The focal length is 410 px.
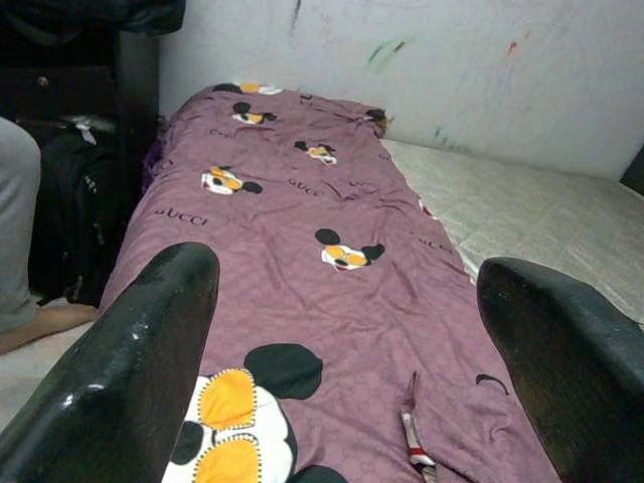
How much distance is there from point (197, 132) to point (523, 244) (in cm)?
89.2

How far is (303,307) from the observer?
0.64 metres

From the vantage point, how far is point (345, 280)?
720mm

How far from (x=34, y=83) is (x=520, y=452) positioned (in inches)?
46.54

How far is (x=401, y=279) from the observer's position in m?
0.76

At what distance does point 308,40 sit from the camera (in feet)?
4.34

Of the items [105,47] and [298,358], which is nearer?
[298,358]

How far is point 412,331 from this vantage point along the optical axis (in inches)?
25.08

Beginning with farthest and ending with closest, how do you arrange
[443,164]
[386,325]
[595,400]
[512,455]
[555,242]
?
[443,164] → [555,242] → [386,325] → [512,455] → [595,400]

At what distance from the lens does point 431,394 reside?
0.47 m

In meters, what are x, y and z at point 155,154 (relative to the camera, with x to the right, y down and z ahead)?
(-0.523, -0.262, 1.265)

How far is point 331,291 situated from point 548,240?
72.4cm

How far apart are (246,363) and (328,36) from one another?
1.15m

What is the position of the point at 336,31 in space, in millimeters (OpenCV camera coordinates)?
(39, -670, 1321)

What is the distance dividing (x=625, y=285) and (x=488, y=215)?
0.36m

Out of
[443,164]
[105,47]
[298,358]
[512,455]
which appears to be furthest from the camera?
[443,164]

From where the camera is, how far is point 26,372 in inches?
35.85

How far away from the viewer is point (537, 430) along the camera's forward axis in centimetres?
8.0

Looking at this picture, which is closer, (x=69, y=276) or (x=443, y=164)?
(x=69, y=276)

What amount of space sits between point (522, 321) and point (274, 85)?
1.42 metres

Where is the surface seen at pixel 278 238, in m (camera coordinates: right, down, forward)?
(-0.089, -0.001, 0.785)

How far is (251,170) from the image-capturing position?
97.9cm
